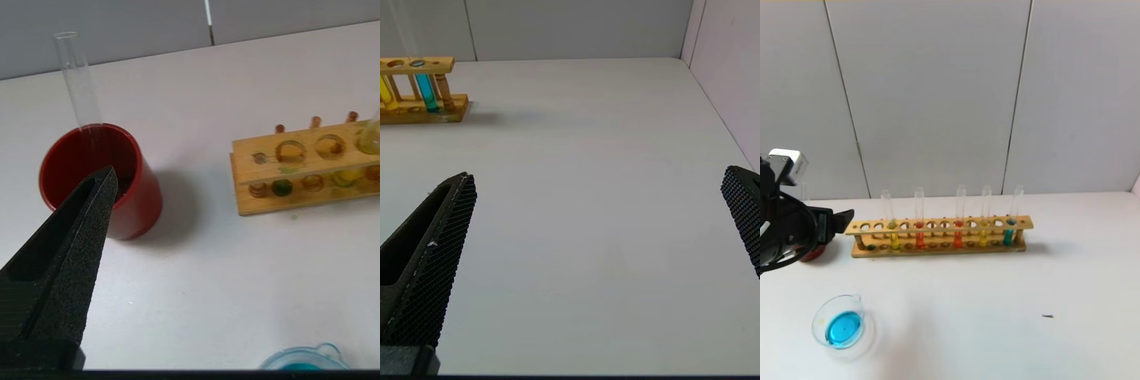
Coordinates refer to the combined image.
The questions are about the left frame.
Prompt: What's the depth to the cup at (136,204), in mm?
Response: 272 millimeters

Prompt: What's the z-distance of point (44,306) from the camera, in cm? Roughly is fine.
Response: 7 centimeters

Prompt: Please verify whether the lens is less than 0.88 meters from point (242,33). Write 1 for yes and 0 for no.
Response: 1

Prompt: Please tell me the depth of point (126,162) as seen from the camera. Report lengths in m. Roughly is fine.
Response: 0.32 meters

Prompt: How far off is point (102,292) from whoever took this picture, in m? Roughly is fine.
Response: 0.32 meters

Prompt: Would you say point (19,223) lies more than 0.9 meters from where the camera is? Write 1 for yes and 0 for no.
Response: 0

